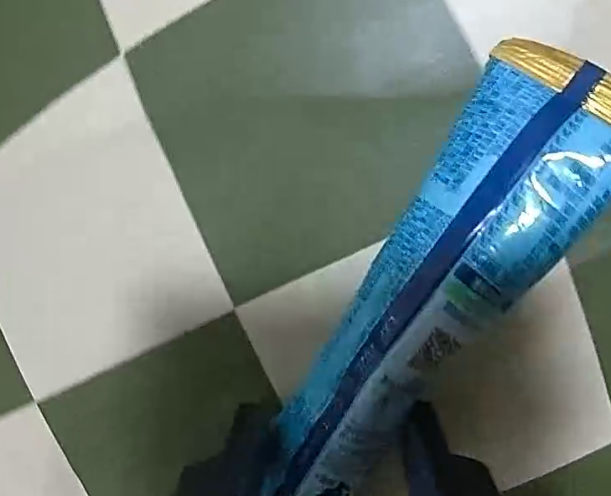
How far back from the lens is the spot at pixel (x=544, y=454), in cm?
approximately 11.0 centimeters
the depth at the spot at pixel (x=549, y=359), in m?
approximately 0.108 meters
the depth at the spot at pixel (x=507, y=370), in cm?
approximately 11.0 centimeters
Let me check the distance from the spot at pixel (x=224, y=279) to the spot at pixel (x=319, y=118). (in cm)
approximately 4.4 centimeters
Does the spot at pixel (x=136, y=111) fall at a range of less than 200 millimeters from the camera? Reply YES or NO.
YES
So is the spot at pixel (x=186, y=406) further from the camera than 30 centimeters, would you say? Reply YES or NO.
NO
